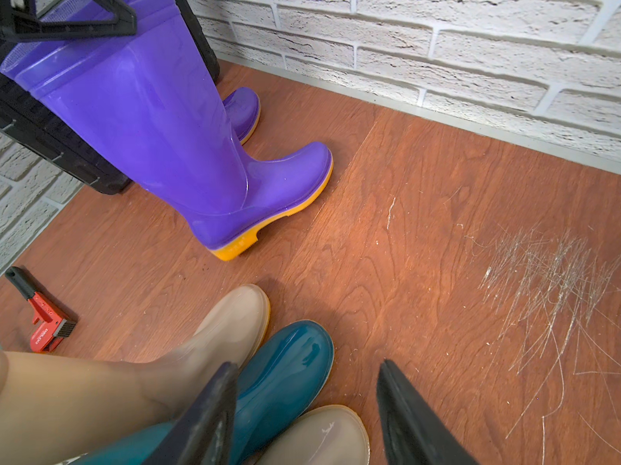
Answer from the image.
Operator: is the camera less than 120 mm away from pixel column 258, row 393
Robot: No
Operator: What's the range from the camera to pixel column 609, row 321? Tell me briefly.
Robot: The range from the camera to pixel column 609, row 321 is 295 mm.
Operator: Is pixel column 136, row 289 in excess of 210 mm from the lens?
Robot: Yes
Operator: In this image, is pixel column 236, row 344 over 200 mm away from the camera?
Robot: Yes
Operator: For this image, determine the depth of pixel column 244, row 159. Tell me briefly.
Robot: In this image, the depth of pixel column 244, row 159 is roughly 367 mm.
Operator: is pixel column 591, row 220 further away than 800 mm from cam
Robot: No
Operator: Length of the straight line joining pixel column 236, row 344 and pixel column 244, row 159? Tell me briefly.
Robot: Going straight from pixel column 236, row 344 to pixel column 244, row 159 covers 231 mm.
